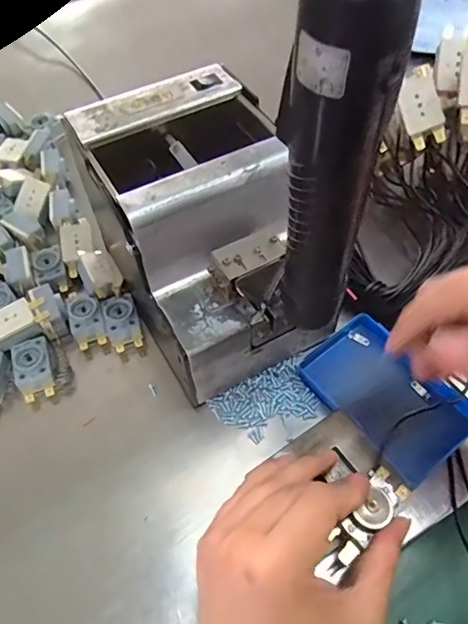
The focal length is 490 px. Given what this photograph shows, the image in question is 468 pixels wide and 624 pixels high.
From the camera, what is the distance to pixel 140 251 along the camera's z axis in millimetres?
295

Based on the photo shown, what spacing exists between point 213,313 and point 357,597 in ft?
0.570

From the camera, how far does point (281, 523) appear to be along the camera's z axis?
23.2 cm

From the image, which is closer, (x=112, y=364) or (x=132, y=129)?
(x=132, y=129)

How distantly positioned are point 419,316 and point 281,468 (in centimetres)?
12.2

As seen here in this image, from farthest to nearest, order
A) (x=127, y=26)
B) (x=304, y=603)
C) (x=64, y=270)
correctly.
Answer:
1. (x=127, y=26)
2. (x=64, y=270)
3. (x=304, y=603)

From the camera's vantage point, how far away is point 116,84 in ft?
2.232

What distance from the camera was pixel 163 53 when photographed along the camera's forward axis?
674 mm

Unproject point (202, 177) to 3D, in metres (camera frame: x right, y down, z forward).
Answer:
(-0.019, -0.080, 0.293)

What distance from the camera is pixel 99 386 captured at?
385 millimetres

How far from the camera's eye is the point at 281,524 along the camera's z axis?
0.231m

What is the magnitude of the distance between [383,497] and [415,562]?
0.253 feet

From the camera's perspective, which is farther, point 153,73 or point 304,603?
point 153,73

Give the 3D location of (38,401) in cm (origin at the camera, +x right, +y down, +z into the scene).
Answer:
(-14.7, 6.7, 37.1)

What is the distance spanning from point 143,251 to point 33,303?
141 mm

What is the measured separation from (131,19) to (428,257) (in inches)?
20.05

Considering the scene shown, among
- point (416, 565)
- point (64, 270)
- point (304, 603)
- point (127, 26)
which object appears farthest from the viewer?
point (127, 26)

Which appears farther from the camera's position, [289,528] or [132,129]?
[132,129]

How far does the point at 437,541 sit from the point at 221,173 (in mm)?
271

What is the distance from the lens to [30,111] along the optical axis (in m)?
0.621

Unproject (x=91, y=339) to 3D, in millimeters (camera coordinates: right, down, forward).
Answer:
(-113, 22, 392)

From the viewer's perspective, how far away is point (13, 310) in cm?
38.1

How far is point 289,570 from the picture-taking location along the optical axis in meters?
0.216
